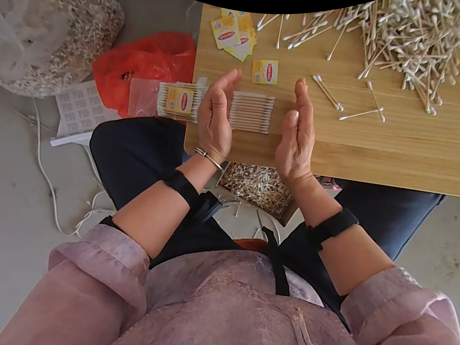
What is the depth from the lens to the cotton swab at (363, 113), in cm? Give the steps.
Edges: (338, 119), (383, 109)
True span across the line of sight ≈ 7.9 cm
Span in pixels = sqrt((383 - 338)^2 + (119 - 109)^2) = 46 px
Focal length ≈ 220 px
Distance from the camera = focal length * true span / span in pixels = 220 * 7.9 / 46 = 37.8 cm
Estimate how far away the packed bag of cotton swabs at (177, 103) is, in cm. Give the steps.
Edges: (129, 96), (201, 102)
True span across the line of sight ≈ 12.7 cm
Span in pixels = sqrt((201 - 129)^2 + (102 - 96)^2) = 72 px
Distance from the camera = focal length * true span / span in pixels = 220 * 12.7 / 72 = 38.8 cm
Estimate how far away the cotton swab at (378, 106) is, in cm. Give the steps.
Edges: (369, 81), (385, 121)
True span across the line of sight ≈ 7.4 cm
Span in pixels = sqrt((385 - 369)^2 + (121 - 81)^2) = 43 px
Distance from the camera = focal length * true span / span in pixels = 220 * 7.4 / 43 = 37.9 cm
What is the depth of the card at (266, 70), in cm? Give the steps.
Edges: (251, 72), (277, 72)
True span across the line of sight ≈ 4.5 cm
Span in pixels = 277 - 251 = 26 px
Distance from the camera = focal length * true span / span in pixels = 220 * 4.5 / 26 = 38.1 cm
